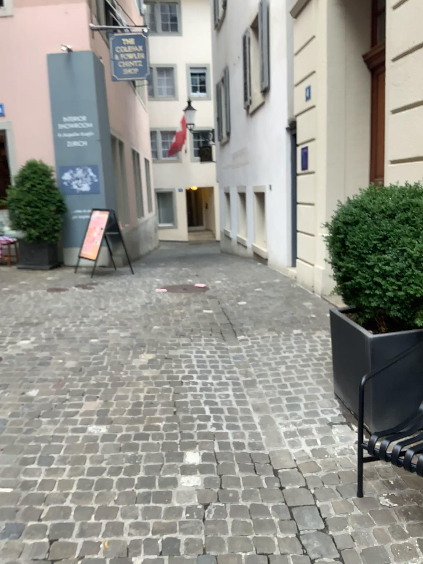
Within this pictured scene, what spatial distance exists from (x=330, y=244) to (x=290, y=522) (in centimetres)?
149

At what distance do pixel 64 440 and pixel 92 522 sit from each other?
2.29 ft

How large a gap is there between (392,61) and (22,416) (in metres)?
3.58

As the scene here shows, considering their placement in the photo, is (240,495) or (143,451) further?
(143,451)

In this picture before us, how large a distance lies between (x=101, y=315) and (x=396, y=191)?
3.36 m

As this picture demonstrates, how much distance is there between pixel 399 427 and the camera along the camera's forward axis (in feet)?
8.73

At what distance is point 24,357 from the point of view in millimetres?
3863

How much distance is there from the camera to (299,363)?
372cm

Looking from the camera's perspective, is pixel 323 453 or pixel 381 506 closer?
pixel 381 506

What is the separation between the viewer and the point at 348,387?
112 inches

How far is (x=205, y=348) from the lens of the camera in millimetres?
4098

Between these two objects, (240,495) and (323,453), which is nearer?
(240,495)

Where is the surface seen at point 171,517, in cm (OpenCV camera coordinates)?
(-17, 108, 211)

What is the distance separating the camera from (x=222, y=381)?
3471mm

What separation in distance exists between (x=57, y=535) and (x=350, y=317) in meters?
1.94

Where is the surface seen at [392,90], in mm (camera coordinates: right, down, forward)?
(1363, -1392, 3559)

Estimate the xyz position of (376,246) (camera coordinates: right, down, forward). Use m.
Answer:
(0.88, -0.15, 2.52)

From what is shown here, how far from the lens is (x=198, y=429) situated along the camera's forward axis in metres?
2.82

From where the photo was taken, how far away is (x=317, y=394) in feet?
10.5

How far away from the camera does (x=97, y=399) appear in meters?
3.18

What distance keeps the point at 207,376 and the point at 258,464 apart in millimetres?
1107
